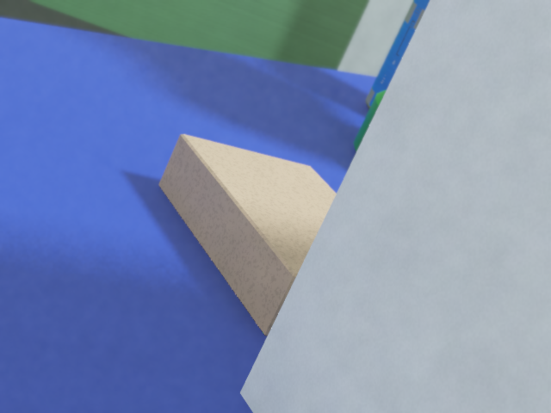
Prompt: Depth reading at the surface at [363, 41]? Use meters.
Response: 3.165 metres

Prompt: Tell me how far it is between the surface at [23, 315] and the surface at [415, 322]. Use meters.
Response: 0.110 metres

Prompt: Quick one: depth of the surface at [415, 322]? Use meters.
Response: 0.274 metres

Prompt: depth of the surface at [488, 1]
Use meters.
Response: 0.272 metres

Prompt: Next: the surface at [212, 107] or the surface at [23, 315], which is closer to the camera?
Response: The surface at [23, 315]

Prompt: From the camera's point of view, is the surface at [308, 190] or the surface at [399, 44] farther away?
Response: The surface at [399, 44]

